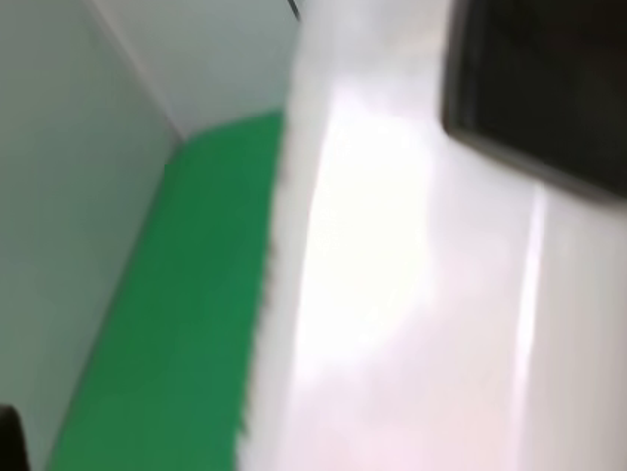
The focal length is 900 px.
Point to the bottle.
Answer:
[443,323]

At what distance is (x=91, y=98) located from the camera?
0.71 metres

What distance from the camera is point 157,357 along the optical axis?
0.59 metres

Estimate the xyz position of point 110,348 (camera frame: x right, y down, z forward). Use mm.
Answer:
(-137, 77, 619)

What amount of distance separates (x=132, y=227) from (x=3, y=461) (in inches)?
24.43

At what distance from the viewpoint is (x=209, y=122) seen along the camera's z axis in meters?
0.81

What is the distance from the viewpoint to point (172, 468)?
52.0cm

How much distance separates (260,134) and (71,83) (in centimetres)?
14.5

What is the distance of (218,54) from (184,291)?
0.735 ft

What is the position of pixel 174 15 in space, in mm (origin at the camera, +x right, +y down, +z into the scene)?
(-111, -176, 728)

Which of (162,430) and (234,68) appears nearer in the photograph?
(162,430)

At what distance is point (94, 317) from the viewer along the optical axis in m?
0.67

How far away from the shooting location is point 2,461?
0.376ft

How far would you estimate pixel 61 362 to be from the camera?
24.61 inches

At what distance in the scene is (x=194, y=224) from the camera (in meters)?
0.67

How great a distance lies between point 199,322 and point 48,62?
232 millimetres
